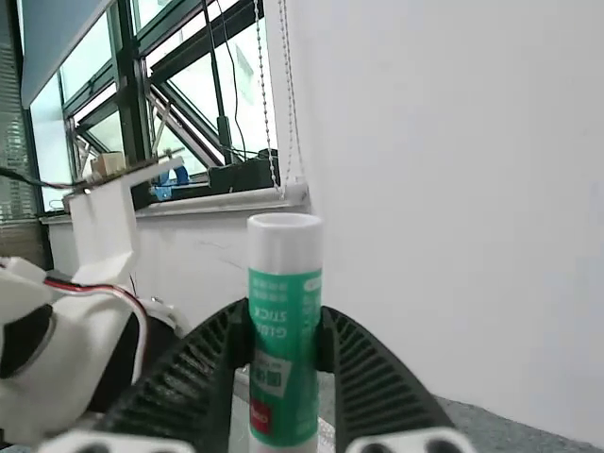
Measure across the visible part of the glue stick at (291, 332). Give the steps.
Physical span: about 1.8 cm
Endpoints: (253, 332), (317, 333)
Span in pixels = sqrt((317 - 253)^2 + (333 - 332)^2) = 64 px
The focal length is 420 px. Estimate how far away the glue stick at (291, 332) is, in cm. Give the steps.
Depth = focal length * physical span / span in pixels = 420 * 1.8 / 64 = 11.8 cm
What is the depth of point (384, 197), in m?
0.55
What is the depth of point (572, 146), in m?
0.38
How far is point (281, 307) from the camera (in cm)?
11.3
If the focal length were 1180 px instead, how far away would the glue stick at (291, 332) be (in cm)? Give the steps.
Depth = focal length * physical span / span in pixels = 1180 * 1.8 / 64 = 33.2 cm
